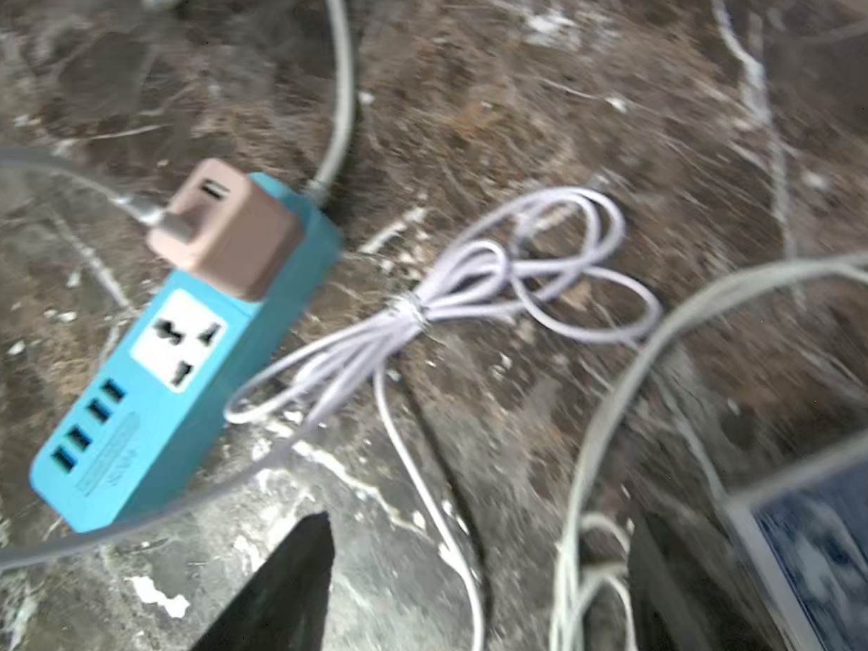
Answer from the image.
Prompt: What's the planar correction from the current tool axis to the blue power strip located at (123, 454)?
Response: left: 5.8 in, down: 2.6 in

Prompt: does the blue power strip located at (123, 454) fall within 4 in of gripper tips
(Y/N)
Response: N

